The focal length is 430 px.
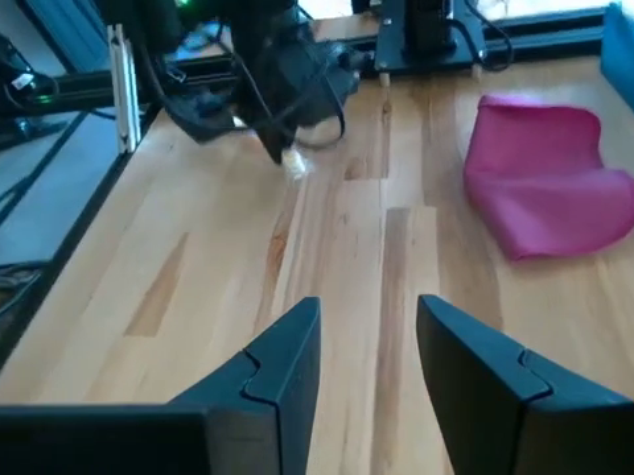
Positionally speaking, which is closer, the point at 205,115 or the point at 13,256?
the point at 205,115

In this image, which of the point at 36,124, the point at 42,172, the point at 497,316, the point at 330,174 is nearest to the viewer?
the point at 497,316

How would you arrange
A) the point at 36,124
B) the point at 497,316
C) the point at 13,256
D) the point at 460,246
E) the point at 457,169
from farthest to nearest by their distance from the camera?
the point at 36,124, the point at 13,256, the point at 457,169, the point at 460,246, the point at 497,316

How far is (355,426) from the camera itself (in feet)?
0.899

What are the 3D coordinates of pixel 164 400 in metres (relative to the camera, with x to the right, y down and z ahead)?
(-0.110, 0.119, 0.315)

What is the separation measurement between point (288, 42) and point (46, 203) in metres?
1.955

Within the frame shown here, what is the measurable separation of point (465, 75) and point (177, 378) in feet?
1.434

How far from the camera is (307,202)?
0.414 meters

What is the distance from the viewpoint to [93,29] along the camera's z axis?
256.9 cm

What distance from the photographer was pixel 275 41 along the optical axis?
333mm

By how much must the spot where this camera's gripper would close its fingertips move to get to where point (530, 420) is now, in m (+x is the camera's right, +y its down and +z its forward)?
(0.013, 0.006, -0.053)

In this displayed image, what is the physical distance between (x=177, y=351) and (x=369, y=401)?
0.155m

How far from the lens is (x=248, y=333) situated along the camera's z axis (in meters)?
0.336

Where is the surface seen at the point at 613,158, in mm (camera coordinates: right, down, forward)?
(262, -69, 366)

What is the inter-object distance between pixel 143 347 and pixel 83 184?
187.7 centimetres

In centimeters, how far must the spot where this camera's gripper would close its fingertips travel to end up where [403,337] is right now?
20.9

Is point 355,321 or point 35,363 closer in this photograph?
point 355,321

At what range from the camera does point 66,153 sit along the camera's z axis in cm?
216.5

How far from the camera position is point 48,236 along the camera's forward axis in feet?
5.803

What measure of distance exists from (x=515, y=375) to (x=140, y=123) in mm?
583

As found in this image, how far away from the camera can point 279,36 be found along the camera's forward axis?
0.332m

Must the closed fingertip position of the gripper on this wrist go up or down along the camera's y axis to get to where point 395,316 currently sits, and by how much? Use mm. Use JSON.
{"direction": "down", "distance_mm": 40}

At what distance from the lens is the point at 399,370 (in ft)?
0.953

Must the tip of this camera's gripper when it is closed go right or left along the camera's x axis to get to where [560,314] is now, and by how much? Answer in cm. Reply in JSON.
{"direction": "right", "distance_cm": 15.4}

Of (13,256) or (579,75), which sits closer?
(579,75)

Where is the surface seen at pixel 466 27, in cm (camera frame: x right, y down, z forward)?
(17.7, -24.8, 49.5)

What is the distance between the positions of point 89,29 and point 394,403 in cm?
297.4
